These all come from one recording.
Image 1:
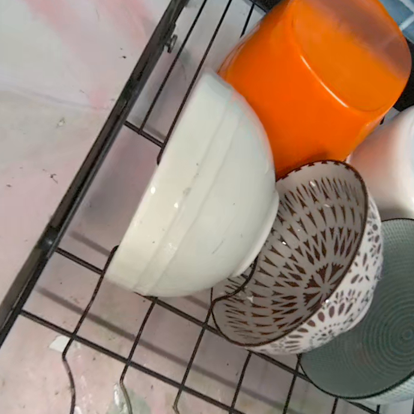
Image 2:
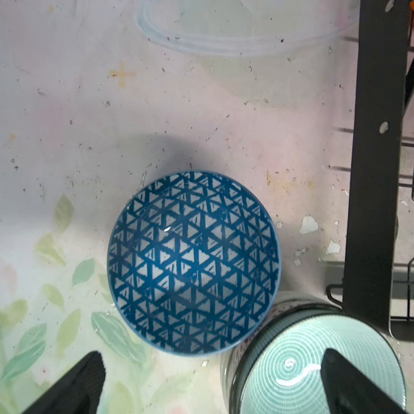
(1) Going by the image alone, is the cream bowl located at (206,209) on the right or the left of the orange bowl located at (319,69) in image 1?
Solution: left
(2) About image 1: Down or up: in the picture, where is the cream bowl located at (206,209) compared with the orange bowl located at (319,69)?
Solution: down
